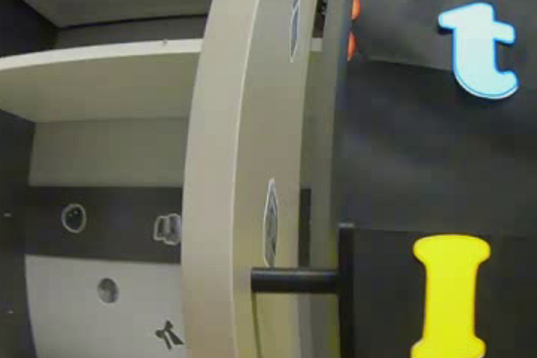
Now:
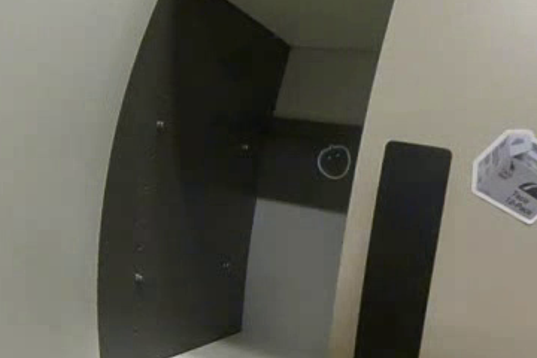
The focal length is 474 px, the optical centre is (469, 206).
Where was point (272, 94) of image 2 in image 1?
[25, 168]
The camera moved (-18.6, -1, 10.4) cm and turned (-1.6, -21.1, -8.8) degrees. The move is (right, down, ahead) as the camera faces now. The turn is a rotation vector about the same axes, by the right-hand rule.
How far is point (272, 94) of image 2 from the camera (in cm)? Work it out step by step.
In image 1: (25, 168)
Lens distortion: too large to triangulate
Depth by eye ~ 56.2 cm
